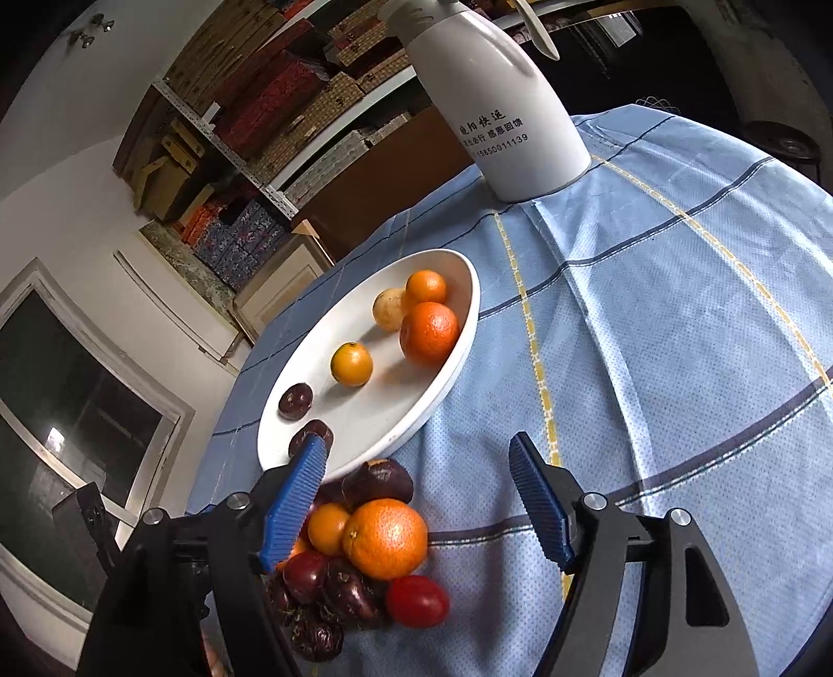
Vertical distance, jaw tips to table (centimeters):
5.7
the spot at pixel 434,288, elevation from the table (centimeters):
2.6
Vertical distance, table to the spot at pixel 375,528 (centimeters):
3.6
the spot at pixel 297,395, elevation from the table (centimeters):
2.7
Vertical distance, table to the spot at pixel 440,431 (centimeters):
0.0
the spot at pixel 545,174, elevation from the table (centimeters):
2.2
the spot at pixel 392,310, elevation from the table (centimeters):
2.8
